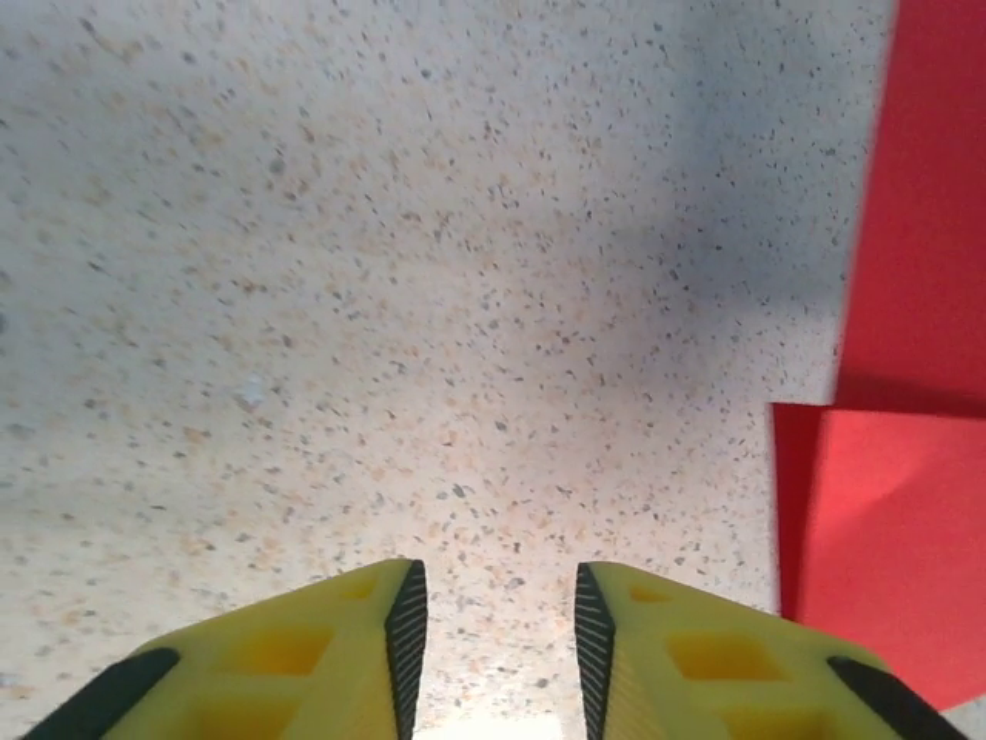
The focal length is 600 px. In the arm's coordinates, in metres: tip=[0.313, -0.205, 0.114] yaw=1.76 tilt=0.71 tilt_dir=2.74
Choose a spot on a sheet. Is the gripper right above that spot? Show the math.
Sheet: pixel (909, 309)
Where the gripper would land: (359, 510)
Offset right in the picture ≈ 0.093 m
Offset up in the picture ≈ 0.050 m
Picture right, in the arm's axes = (cos(yaw), sin(yaw)) = (cos(1.76), sin(1.76)) = (-0.188, 0.982)
Picture up, in the arm's axes = (-sin(yaw), cos(yaw)) = (-0.982, -0.188)
Move = offset right * picture right + offset up * picture up = 0.093 * (-0.188, 0.982) + 0.050 * (-0.982, -0.188) = (-0.067, 0.082) m
Target = tip + move = (0.313, -0.205) + (-0.067, 0.082) = (0.246, -0.123) m
Distance to move = sqrt((-0.067)^2 + 0.082^2) = 0.106 m
Lined up (within 0.02 m)? 0.106 >= 0.02, so no
